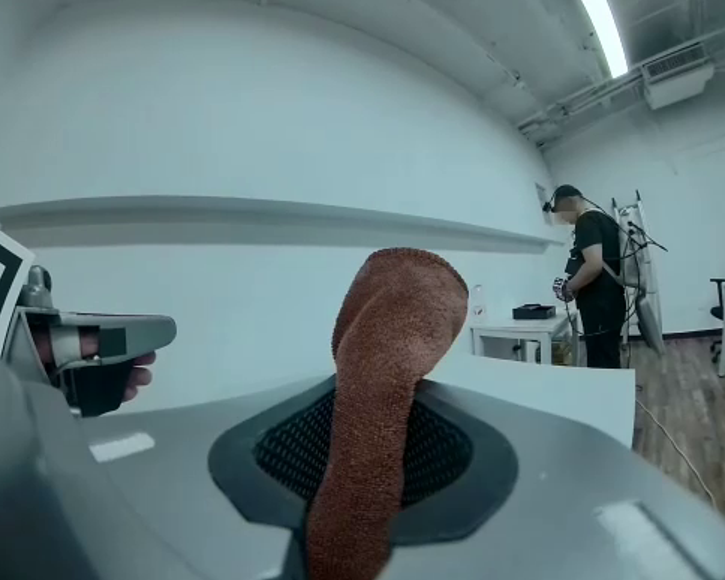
1. Which has the larger depth value, the spot at pixel [471, 343] or the spot at pixel [205, 276]?
the spot at pixel [471, 343]
2. Which has the larger depth value, the spot at pixel [572, 295] or the spot at pixel [520, 258]?
the spot at pixel [520, 258]
3. Which has the larger depth value, the spot at pixel [474, 261] or the spot at pixel [225, 270]?
the spot at pixel [474, 261]
4. At what distance from the camera does the spot at pixel [498, 209] appear?
roughly 1.57 meters
5. Please determine how far apart the spot at pixel [572, 295] and the spot at pixel [498, 209] are.
roughly 0.90 meters
